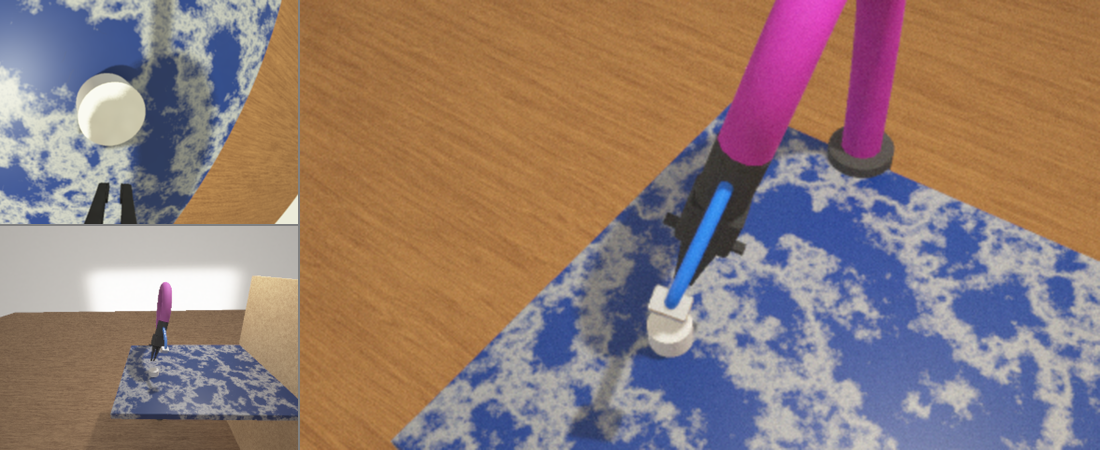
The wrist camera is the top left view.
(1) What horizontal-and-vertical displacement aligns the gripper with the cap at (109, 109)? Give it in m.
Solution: left 0.005; up 0.043
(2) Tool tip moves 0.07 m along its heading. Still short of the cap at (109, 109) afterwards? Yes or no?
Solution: No
